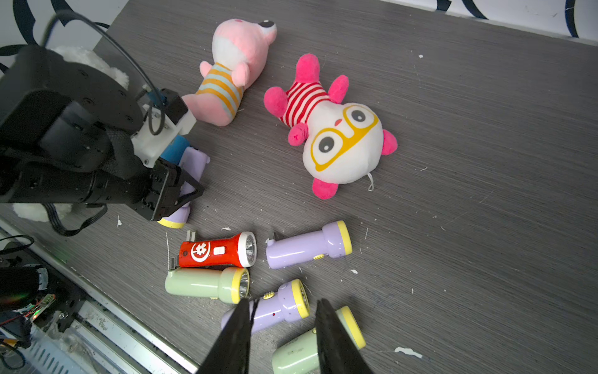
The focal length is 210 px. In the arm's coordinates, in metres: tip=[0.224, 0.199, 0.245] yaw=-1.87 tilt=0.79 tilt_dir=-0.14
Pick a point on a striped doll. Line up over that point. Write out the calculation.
Striped doll: at (339, 130)
Where the gripper would land: (313, 276)
Offset right in the image ≈ 0.044 m
Offset up in the image ≈ 0.175 m
Image right, in the arm's axes = (cos(yaw), sin(yaw)) = (cos(-1.87), sin(-1.87)) = (-0.295, -0.956)
Image up, in the arm's axes = (-sin(yaw), cos(yaw)) = (0.956, -0.295)
Move = offset right · image right + offset up · image up = 0.044 · (-0.295, -0.956) + 0.175 · (0.956, -0.295) = (0.154, -0.094) m
Goal = tip + move = (0.224, 0.199) + (0.154, -0.094) = (0.378, 0.105) m
Distance to move = √(0.154² + (-0.094)²) = 0.180 m
Lined up to begin with (within 0.02 m)? 0.180 ≥ 0.02, so no
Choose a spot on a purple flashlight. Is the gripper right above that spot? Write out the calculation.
Purple flashlight: at (310, 246)
Where the gripper would land: (313, 276)
Offset right in the image ≈ -0.001 m
Offset up in the image ≈ 0.038 m
Image right, in the arm's axes = (cos(yaw), sin(yaw)) = (cos(-1.87), sin(-1.87)) = (-0.295, -0.956)
Image up, in the arm's axes = (-sin(yaw), cos(yaw)) = (0.956, -0.295)
Move = offset right · image right + offset up · image up = -0.001 · (-0.295, -0.956) + 0.038 · (0.956, -0.295) = (0.037, -0.010) m
Goal = tip + move = (0.224, 0.199) + (0.037, -0.010) = (0.261, 0.189) m
Distance to move = √(0.037² + (-0.010)²) = 0.038 m
Lined up (within 0.02 m)? 0.038 ≥ 0.02, so no
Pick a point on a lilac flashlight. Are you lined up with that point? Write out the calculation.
Lilac flashlight: at (194, 160)
Where the gripper would land: (313, 276)
Offset right in the image ≈ -0.185 m
Offset up in the image ≈ 0.164 m
Image right, in the arm's axes = (cos(yaw), sin(yaw)) = (cos(-1.87), sin(-1.87)) = (-0.295, -0.956)
Image up, in the arm's axes = (-sin(yaw), cos(yaw)) = (0.956, -0.295)
Move = offset right · image right + offset up · image up = -0.185 · (-0.295, -0.956) + 0.164 · (0.956, -0.295) = (0.211, 0.128) m
Goal = tip + move = (0.224, 0.199) + (0.211, 0.128) = (0.435, 0.327) m
Distance to move = √(0.211² + 0.128²) = 0.247 m
Lined up (within 0.02 m)? 0.247 ≥ 0.02, so no
